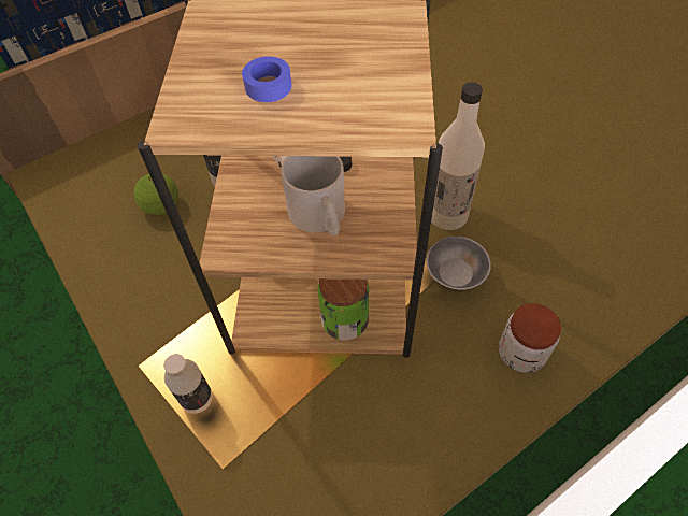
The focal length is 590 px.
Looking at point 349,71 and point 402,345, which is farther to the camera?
point 402,345

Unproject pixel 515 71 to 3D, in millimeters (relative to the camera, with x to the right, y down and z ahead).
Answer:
(395, -429, 1353)

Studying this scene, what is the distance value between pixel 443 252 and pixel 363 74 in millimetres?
488

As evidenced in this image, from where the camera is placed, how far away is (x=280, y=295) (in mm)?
1018

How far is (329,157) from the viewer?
783mm

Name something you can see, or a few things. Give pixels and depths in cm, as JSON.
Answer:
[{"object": "jar", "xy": [344, 306], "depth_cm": 87.8}, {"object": "bottle", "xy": [459, 162], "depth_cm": 95.6}, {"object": "bowl", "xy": [458, 263], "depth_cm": 105.5}]

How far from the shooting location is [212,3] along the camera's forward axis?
2.343ft

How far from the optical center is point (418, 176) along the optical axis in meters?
1.181

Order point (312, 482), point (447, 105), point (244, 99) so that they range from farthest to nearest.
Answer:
point (447, 105)
point (312, 482)
point (244, 99)

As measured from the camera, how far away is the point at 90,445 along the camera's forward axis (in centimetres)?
176.9

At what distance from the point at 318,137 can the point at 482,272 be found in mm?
538

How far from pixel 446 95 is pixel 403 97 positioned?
0.747m

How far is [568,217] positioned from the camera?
43.88 inches

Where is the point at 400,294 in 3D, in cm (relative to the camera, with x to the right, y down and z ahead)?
(9.7, 6.2, 101.3)

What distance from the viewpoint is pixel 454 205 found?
104.6 cm

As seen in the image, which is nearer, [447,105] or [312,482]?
[312,482]

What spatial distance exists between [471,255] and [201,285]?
0.495 m

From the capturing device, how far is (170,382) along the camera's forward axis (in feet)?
2.748
